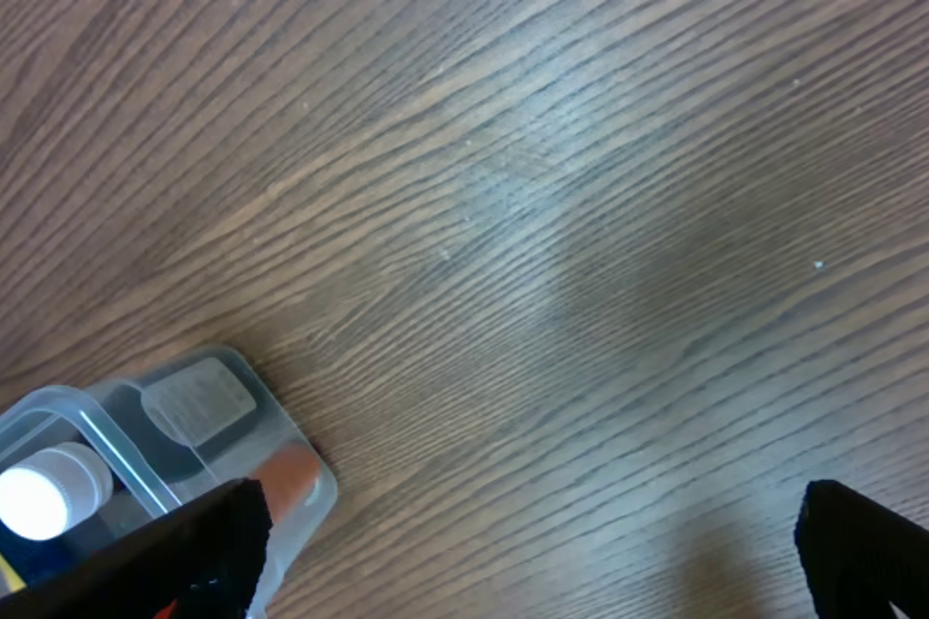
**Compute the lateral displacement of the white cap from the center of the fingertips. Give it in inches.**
left by 6.7

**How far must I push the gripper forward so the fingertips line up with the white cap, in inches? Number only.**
3.2

